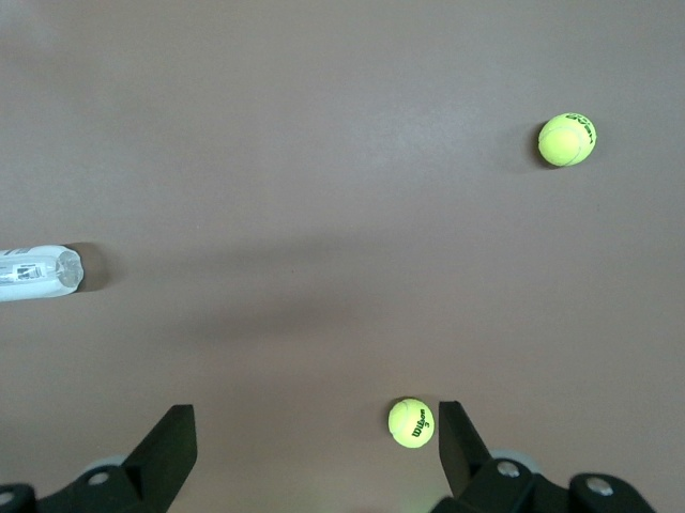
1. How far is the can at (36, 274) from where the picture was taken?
It's 552 millimetres away.
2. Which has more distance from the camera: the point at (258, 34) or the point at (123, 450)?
The point at (123, 450) sits farther back.
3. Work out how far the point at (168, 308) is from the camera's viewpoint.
Roughly 635 millimetres.
